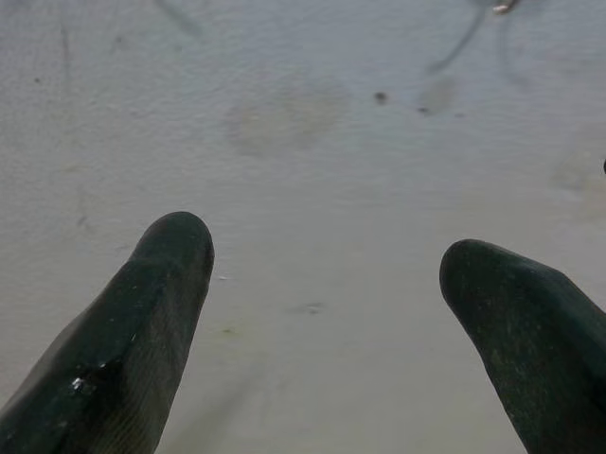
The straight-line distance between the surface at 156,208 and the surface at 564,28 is 30.9cm.
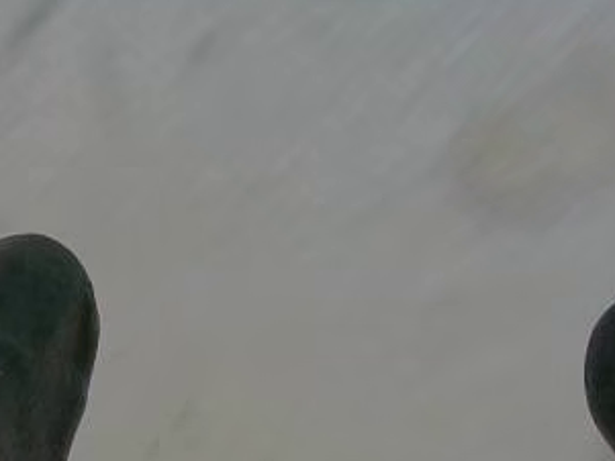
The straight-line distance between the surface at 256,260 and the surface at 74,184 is 5.2cm.
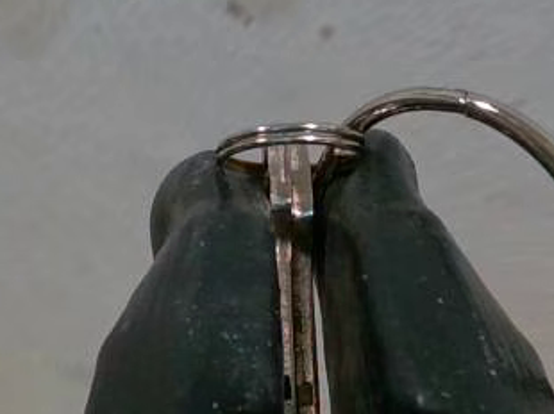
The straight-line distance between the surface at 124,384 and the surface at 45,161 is 23.3cm.
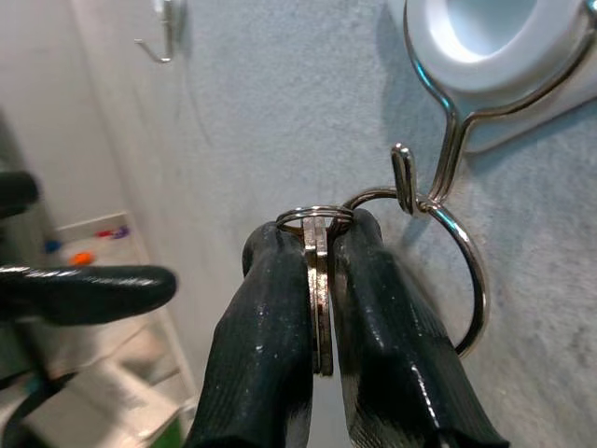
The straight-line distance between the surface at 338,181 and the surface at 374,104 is 2.7cm.
